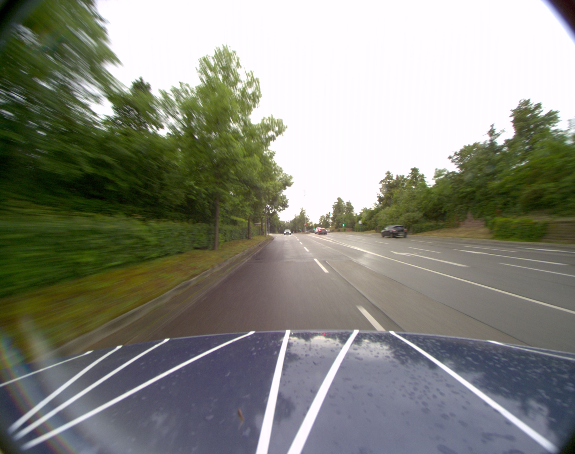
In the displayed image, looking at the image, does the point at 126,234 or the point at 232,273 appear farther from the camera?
the point at 232,273

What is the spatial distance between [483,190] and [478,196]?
66cm

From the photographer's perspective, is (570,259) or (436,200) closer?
(570,259)

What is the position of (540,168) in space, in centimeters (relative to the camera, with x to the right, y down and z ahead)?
(1774, -429, 1420)

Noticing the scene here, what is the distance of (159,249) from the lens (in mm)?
6126

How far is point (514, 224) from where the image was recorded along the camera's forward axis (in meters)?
13.5

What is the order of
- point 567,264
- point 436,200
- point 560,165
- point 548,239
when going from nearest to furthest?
point 567,264, point 548,239, point 560,165, point 436,200

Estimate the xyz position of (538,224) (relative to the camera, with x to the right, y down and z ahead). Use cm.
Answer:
(1509, -27, 1221)

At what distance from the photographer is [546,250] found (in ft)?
31.3

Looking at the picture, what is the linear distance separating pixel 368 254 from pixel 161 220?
12.5 m

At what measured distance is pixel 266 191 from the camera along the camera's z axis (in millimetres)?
12307

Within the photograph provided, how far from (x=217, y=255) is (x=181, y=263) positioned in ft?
8.72

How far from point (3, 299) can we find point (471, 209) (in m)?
27.7

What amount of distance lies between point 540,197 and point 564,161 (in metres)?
2.33

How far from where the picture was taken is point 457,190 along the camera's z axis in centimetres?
2057

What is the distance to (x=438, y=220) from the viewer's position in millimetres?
24426

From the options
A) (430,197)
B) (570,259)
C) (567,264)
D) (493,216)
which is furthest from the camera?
(430,197)

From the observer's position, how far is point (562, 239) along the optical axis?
36.4ft

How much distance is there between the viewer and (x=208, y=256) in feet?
28.6

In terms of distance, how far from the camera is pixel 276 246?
60.0 ft

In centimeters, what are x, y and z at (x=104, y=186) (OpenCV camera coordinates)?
(-773, -179, 848)

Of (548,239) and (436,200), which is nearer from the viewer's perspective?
(548,239)

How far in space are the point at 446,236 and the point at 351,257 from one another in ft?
48.5
